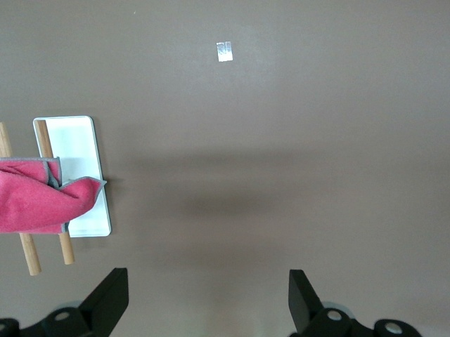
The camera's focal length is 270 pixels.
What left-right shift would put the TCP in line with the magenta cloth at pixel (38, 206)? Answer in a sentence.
With respect to the gripper tips, the lateral displacement of the magenta cloth at pixel (38, 206) is 257 mm to the left.
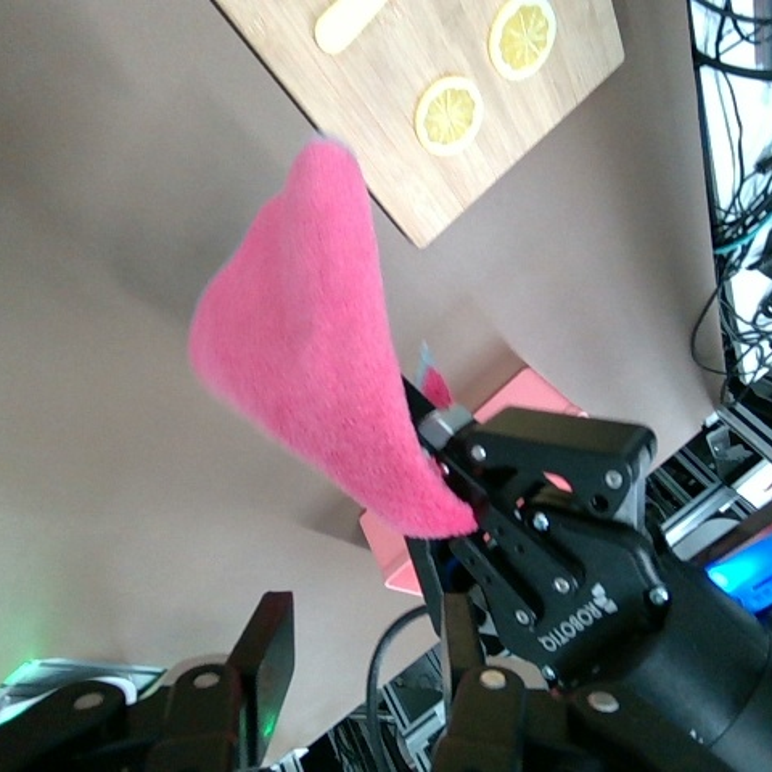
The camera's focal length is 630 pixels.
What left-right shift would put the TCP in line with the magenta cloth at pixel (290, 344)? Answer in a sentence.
With respect to the gripper tips, the lateral displacement of the magenta cloth at pixel (290, 344) is 27 mm to the left.
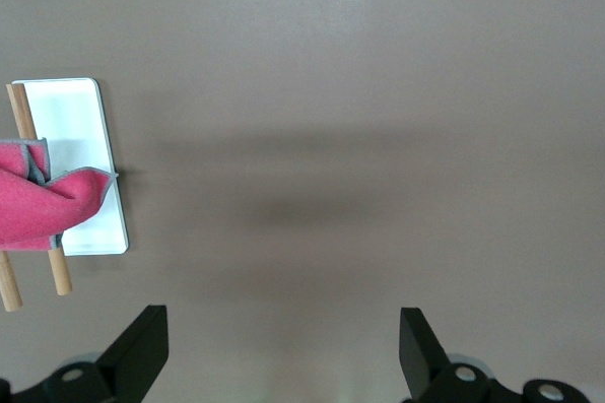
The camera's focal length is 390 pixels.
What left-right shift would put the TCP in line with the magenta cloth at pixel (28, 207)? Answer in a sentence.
With respect to the gripper tips, the lateral displacement of the magenta cloth at pixel (28, 207) is 266 mm to the left.
